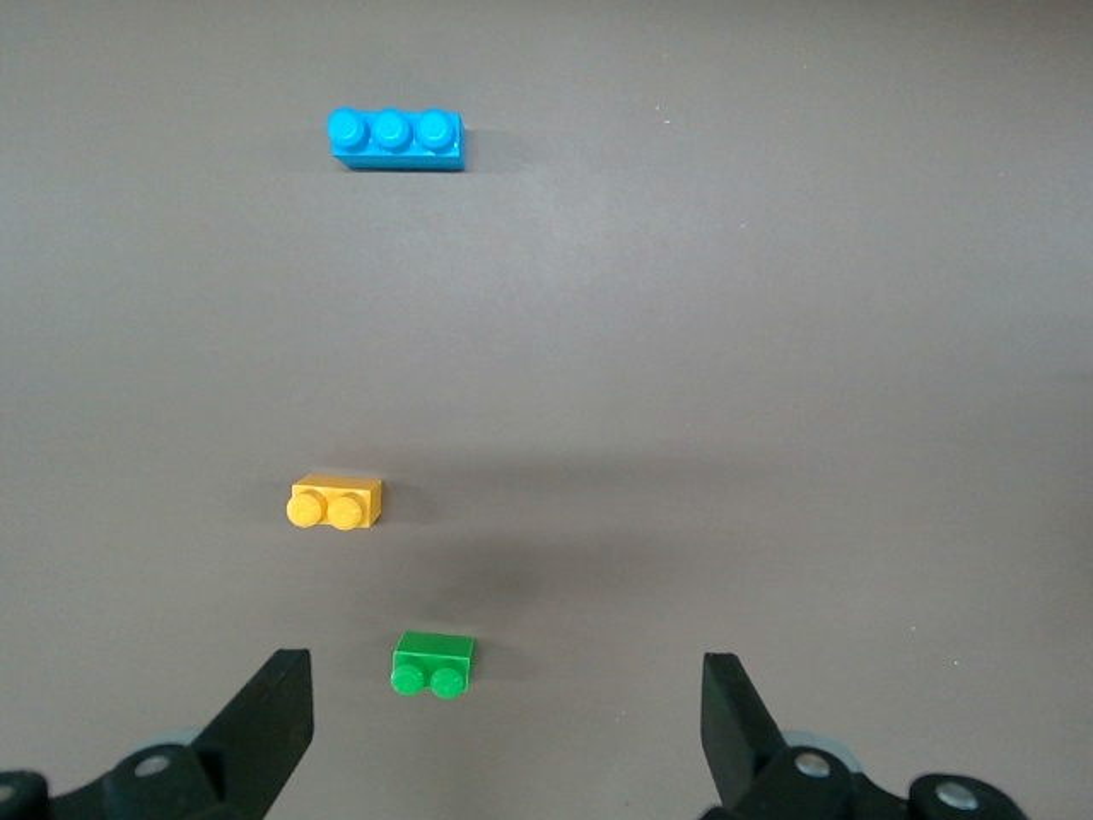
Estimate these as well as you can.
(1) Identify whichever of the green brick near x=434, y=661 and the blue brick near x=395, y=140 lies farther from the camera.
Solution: the green brick
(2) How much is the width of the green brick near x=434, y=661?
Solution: 6.5 centimetres
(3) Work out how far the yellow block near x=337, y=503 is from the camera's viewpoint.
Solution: 50.8 centimetres
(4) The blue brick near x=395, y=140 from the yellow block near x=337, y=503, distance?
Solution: 27.1 centimetres
